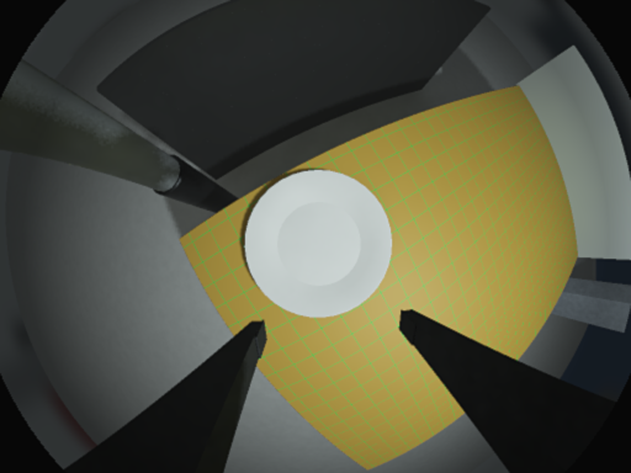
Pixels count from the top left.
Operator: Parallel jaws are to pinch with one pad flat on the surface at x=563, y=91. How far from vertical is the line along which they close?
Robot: 90°
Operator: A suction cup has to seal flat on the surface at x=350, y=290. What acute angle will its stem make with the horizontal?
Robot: 72°
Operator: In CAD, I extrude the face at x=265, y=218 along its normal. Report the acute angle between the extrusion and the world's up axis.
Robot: 19°
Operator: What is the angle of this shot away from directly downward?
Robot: 4°
